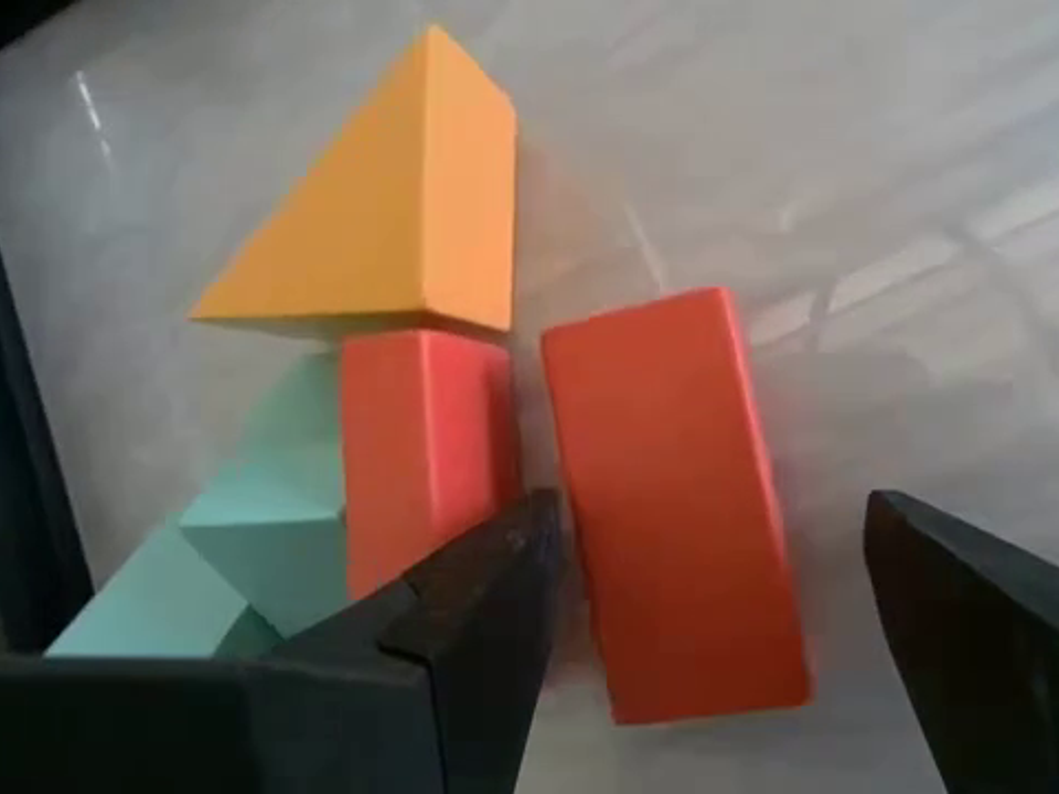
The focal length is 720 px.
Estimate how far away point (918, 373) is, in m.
0.12
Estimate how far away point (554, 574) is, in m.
0.10
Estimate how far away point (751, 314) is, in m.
0.12
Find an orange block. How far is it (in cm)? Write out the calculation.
Position in the image: (665, 466)
Opposite edges: (635, 308), (714, 712)
Span in pixels = √((714 - 635)² + (712 - 308)²) = 412 px
Real span ≈ 6.0 cm
Depth = focal length × real span / span in pixels = 720 × 6.0 / 412 = 10.5 cm
